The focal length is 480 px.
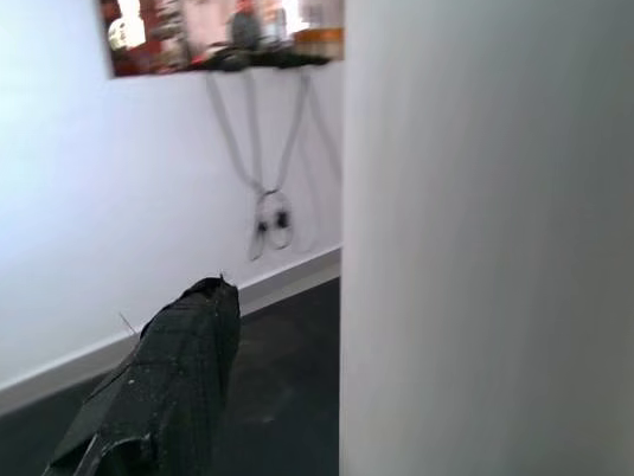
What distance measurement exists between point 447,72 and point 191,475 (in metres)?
0.061

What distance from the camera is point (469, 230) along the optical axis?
0.040 metres

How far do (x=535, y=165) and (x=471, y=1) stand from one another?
0.013m

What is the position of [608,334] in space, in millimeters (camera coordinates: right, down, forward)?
(24, 8, 40)

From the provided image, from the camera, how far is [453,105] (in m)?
0.038

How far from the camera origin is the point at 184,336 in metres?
0.081

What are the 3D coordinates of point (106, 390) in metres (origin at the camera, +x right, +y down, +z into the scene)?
(-0.031, 0.023, 0.072)

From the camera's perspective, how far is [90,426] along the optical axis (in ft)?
0.212

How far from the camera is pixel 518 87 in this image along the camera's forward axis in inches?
1.41

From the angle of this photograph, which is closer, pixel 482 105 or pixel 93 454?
pixel 482 105

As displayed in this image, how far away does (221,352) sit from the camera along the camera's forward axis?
0.085 m

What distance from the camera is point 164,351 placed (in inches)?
3.02

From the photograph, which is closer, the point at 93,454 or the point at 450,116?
the point at 450,116

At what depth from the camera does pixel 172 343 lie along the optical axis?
0.258 ft

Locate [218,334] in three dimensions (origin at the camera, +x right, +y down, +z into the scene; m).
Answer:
(-0.018, 0.018, 0.089)

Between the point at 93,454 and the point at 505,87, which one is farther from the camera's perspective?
the point at 93,454

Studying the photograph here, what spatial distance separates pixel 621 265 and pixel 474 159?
1.5cm

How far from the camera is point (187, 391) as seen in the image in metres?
0.069
